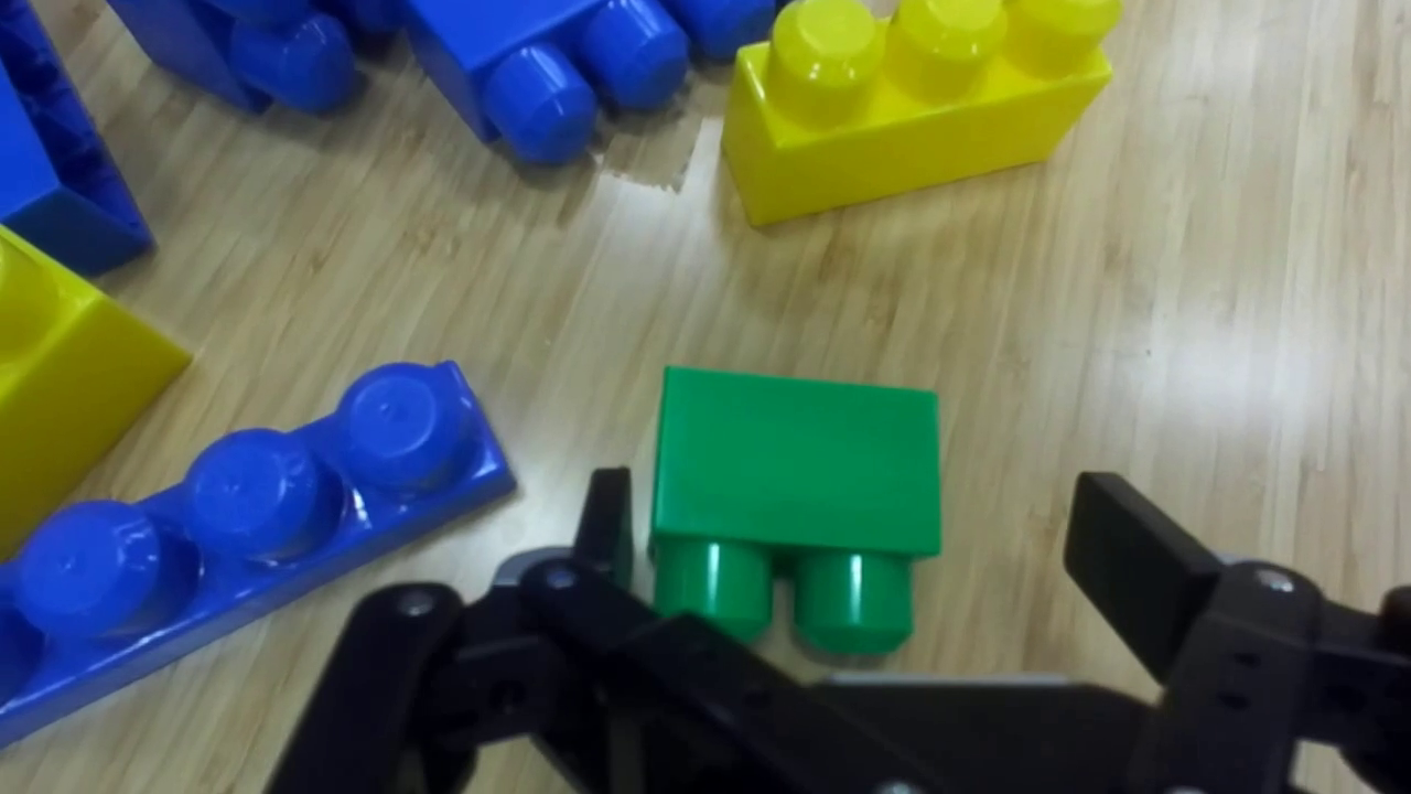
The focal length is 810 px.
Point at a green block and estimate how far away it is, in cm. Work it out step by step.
Location: (799, 463)
Edge pixels: (654, 501), (942, 529)
Size in pixels = sqrt((942 - 654)^2 + (529 - 501)^2) = 289 px
True size: about 6.1 cm
Distance from the camera = focal length * true size / size in pixels = 810 * 6.1 / 289 = 17.1 cm
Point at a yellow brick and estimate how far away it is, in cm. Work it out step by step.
Location: (915, 120)
Edge pixels: (724, 127), (1104, 38)
Size in pixels = sqrt((1104 - 724)^2 + (127 - 38)^2) = 390 px
True size: about 9.9 cm
Distance from the camera = focal length * true size / size in pixels = 810 * 9.9 / 390 = 20.6 cm
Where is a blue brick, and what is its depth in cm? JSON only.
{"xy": [259, 501], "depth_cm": 16.6}
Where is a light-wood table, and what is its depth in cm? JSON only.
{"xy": [1246, 255], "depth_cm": 23.9}
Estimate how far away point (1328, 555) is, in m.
0.21
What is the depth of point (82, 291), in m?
0.18
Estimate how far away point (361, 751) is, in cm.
8.3
